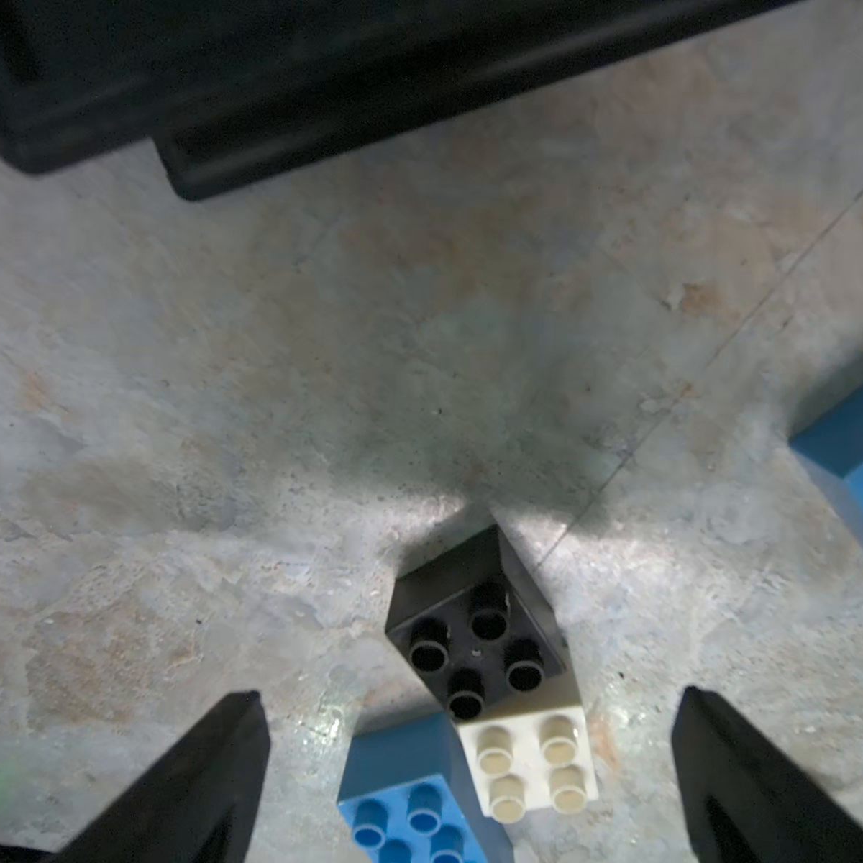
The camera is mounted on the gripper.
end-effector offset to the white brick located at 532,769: right: 17 millimeters, down: 39 millimeters, forward: 13 millimeters
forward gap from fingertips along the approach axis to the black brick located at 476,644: 17 millimeters
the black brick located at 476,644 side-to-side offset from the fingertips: right: 2 millimeters
